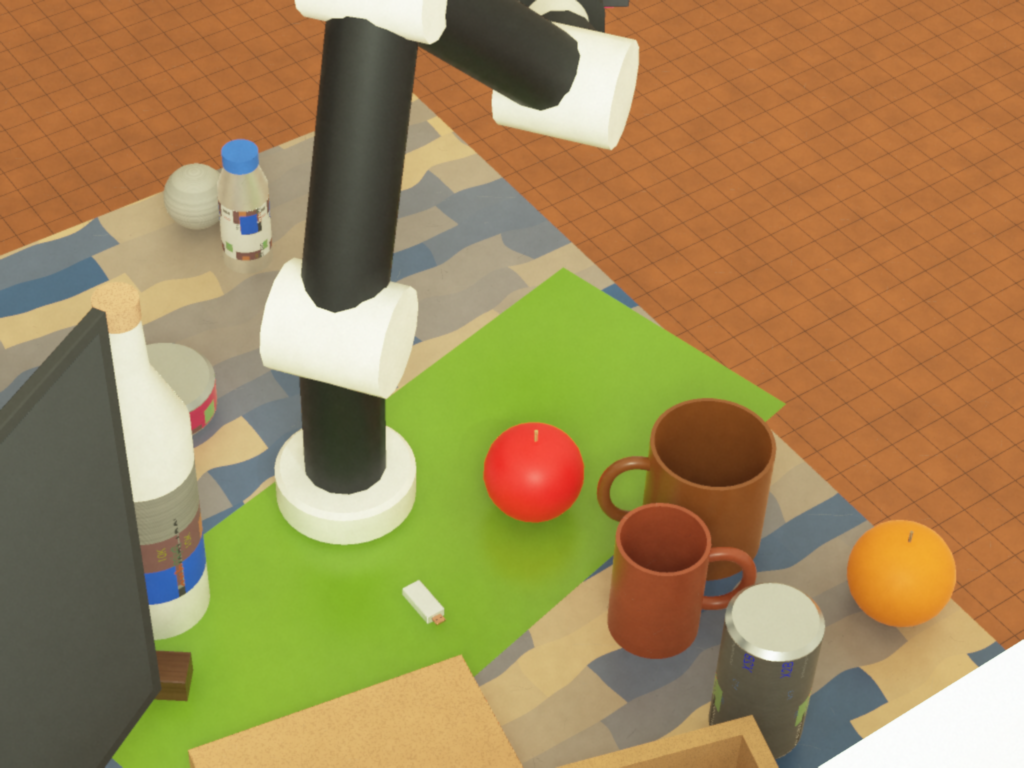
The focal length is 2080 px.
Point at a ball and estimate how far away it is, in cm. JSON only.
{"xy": [193, 196], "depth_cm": 177.6}
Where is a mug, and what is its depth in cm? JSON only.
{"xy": [661, 599], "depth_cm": 145.5}
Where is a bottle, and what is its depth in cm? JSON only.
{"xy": [244, 209], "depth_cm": 172.8}
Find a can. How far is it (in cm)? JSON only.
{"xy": [768, 662], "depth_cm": 136.0}
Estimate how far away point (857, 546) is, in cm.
151.4
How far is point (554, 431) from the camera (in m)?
1.57
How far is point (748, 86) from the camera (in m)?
3.33
